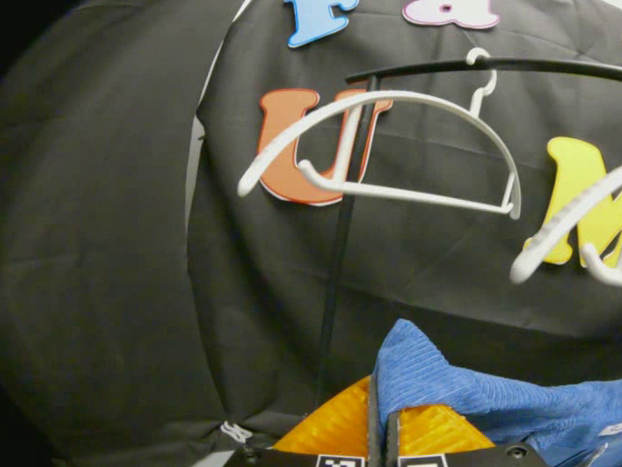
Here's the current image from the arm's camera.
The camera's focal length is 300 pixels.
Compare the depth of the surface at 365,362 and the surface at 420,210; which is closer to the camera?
surface at 420,210
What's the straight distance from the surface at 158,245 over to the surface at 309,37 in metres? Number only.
0.665
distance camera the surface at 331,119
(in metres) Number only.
0.568
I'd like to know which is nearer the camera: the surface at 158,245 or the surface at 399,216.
surface at 399,216
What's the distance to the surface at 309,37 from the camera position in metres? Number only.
0.564
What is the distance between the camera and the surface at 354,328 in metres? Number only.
0.593
